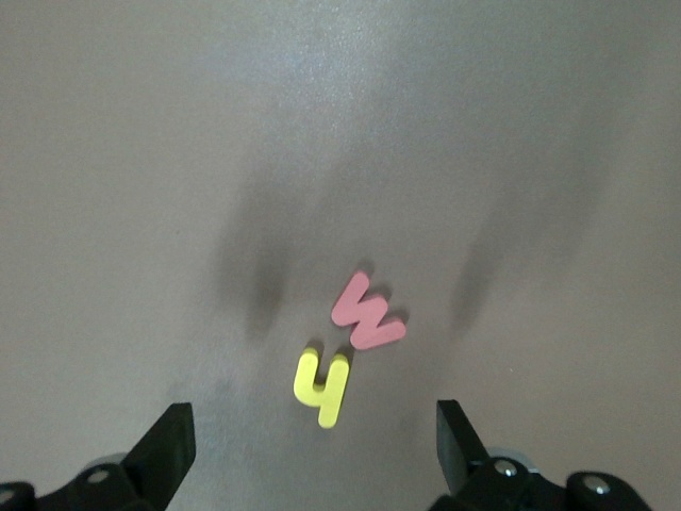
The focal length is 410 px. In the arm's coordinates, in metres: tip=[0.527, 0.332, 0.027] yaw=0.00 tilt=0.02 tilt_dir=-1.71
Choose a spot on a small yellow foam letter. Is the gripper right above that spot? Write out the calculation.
Small yellow foam letter: at (325, 396)
Where the gripper would land: (318, 380)
Gap right in the picture ≈ 0.003 m
Gap up in the picture ≈ -0.008 m
Picture right, in the arm's axes = (cos(yaw), sin(yaw)) = (cos(0.00), sin(0.00)) = (1.000, 0.000)
Picture up, in the arm's axes = (-sin(yaw), cos(yaw)) = (0.000, 1.000)
Move = gap right * picture right + gap up * picture up = 0.003 * (1.000, 0.000) + (-0.008) * (0.000, 1.000) = (0.003, -0.008) m
Goal = tip + move = (0.527, 0.332) + (0.003, -0.008) = (0.530, 0.324) m
Length of the move = sqrt(0.003^2 + (-0.008)^2) = 0.009 m
Lined up (within 0.02 m)? 0.009 < 0.02, so yes
